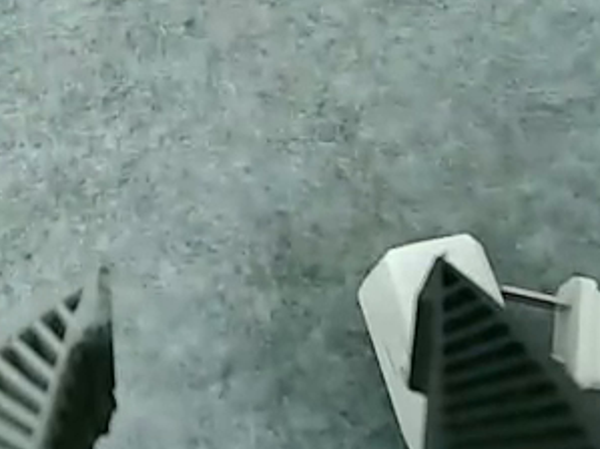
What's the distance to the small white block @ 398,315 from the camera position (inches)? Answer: About 7.2 in from the camera.
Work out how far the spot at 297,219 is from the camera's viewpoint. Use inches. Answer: Maybe 8.9 in.
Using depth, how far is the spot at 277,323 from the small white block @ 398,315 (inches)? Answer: roughly 1.6 in
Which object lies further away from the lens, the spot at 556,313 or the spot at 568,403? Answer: The farther one is the spot at 556,313.
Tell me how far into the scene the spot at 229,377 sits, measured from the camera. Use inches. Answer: The camera is 8.4 in from the spot at 229,377.
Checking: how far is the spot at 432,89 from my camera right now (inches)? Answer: I'd estimate 9.3 in.
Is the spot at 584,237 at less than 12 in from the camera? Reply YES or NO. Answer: YES
